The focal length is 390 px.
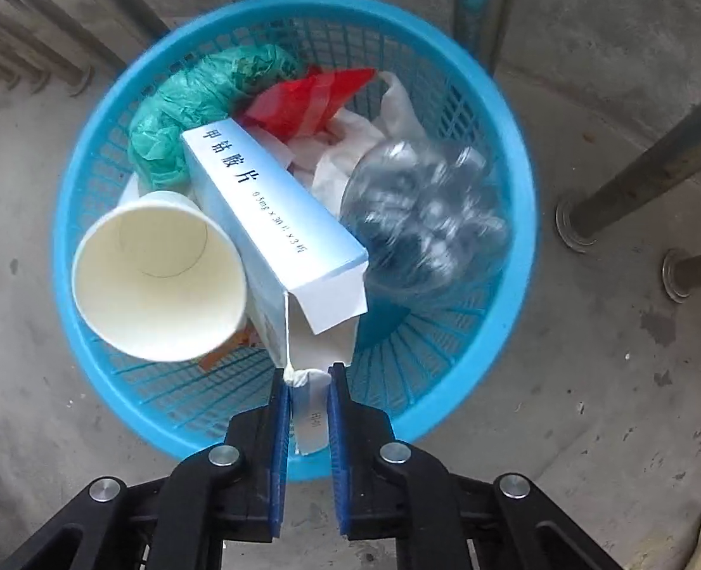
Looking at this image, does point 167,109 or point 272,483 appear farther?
point 167,109

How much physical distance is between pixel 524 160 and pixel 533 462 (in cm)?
31.5

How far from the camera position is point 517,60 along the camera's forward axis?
33.9cm

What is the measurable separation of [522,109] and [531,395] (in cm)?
29.7

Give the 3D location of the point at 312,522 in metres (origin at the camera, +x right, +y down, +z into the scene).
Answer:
(-0.034, 0.252, 0.359)

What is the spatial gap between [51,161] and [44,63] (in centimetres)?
16.8

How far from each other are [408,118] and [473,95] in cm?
5.2

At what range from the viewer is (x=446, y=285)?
0.469 ft

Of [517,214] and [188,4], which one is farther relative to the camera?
[188,4]

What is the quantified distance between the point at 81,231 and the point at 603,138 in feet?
1.63

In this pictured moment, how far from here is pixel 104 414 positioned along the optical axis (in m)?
0.41

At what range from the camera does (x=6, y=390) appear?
44.7 cm

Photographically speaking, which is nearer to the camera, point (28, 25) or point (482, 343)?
point (482, 343)

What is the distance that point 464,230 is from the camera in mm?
141

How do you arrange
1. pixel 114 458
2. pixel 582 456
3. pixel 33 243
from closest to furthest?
pixel 582 456 < pixel 114 458 < pixel 33 243

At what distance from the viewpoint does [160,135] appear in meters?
0.18

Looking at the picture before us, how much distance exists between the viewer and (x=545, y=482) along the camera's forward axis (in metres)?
0.33

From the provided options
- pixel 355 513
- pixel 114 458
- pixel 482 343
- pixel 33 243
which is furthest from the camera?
pixel 33 243

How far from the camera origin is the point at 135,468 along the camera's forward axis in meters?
0.40

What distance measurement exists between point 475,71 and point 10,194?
0.74m

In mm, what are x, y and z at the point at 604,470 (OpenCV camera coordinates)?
(281, 195, 321)

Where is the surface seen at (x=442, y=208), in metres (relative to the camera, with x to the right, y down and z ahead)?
(0.035, -0.028, 0.141)

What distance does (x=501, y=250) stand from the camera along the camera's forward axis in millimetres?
148
